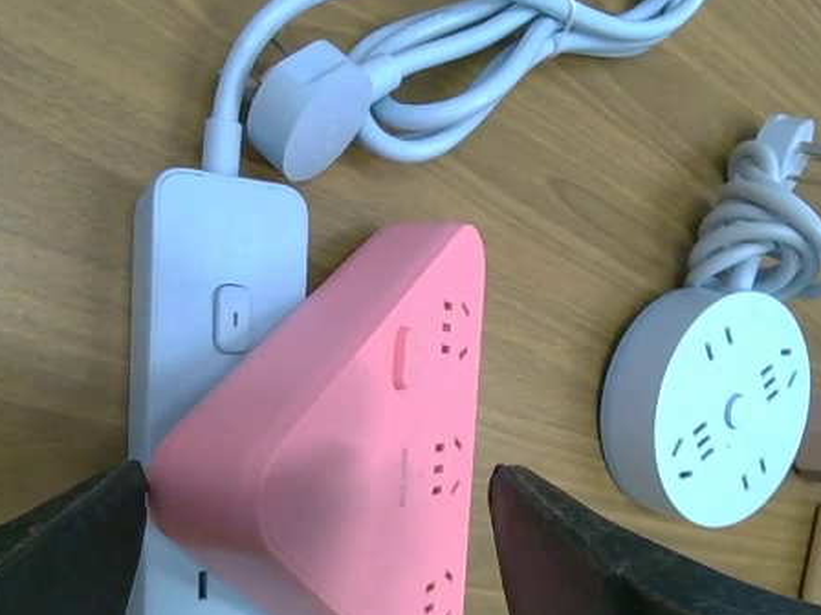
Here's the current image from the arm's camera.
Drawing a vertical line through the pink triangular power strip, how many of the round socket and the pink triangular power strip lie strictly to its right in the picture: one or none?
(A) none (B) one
B
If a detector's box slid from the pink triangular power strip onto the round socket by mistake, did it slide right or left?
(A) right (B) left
A
